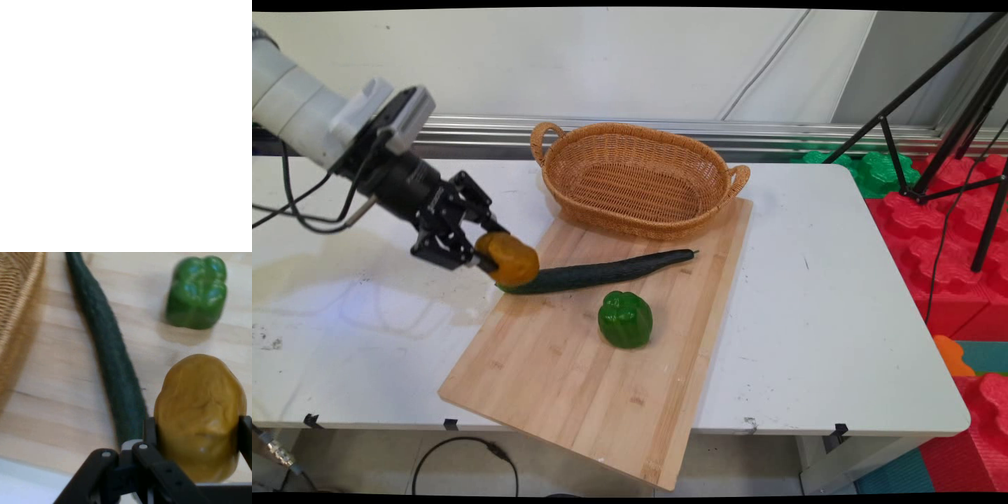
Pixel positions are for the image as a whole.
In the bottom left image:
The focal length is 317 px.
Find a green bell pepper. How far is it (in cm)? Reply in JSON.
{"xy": [197, 291], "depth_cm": 32.2}
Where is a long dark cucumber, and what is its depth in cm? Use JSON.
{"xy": [109, 355], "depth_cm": 34.2}
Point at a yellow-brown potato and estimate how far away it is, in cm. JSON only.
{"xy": [200, 415], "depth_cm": 16.2}
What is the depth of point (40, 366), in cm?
37.9
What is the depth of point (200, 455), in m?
0.157
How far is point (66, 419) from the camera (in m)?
0.353
